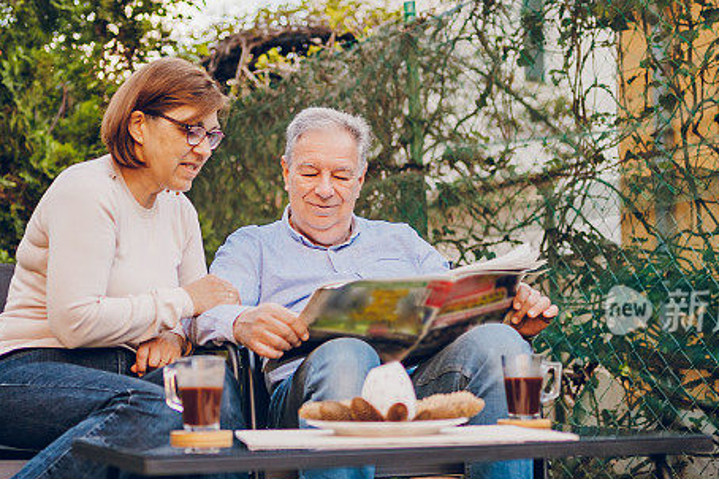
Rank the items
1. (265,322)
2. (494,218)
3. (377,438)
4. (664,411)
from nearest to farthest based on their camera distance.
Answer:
(377,438)
(265,322)
(664,411)
(494,218)

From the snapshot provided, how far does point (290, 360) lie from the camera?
2413 mm

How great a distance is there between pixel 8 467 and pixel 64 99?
3.38 metres

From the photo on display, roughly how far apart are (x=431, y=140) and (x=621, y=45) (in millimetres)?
999

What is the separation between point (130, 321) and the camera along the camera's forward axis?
2.12 metres

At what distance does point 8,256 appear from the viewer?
4.77 meters

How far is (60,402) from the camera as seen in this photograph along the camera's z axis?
6.38 feet

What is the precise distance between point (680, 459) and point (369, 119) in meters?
2.08

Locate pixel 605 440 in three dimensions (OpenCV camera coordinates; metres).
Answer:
(0.35, 0.29, 1.45)

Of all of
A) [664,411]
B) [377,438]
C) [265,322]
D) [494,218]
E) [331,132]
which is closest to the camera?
[377,438]

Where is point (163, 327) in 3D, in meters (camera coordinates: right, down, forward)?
(-0.43, 0.19, 2.21)

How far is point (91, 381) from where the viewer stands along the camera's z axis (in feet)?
6.45

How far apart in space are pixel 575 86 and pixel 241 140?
215 centimetres

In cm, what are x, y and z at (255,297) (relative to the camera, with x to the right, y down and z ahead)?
(-28, 15, 269)

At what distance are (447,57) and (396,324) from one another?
9.39 ft

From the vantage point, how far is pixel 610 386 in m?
3.87

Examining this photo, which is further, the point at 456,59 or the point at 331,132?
the point at 456,59

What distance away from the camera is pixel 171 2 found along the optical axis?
5.59 m

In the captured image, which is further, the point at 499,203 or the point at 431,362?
the point at 499,203

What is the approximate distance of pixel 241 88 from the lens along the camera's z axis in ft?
19.4

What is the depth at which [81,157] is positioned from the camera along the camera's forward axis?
16.5ft

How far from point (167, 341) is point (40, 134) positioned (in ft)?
9.68
